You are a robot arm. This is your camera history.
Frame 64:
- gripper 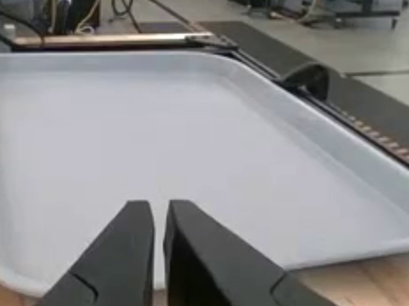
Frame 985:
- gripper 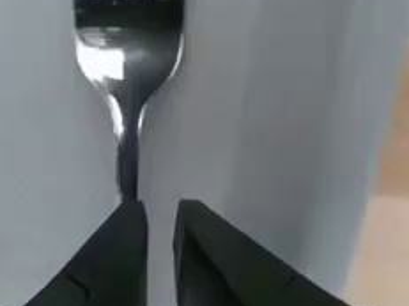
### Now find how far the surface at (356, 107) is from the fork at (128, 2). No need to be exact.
0.05 metres

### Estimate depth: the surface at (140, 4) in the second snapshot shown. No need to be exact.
0.10 metres

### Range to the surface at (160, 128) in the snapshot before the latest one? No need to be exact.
0.57 metres

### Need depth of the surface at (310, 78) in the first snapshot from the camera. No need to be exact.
0.69 metres

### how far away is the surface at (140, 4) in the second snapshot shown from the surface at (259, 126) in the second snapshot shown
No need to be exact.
0.03 metres

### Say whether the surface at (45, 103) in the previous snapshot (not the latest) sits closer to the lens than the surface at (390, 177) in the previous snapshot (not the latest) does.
No

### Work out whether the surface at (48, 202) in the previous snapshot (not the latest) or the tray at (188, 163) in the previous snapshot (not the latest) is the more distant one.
The tray at (188, 163) in the previous snapshot (not the latest)

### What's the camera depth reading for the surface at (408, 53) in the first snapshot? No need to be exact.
4.12 metres

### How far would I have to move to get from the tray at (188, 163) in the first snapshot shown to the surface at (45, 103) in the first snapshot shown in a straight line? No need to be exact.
0.20 metres

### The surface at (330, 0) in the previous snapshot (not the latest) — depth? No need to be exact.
4.77 metres

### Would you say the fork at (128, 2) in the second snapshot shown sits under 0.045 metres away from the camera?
No

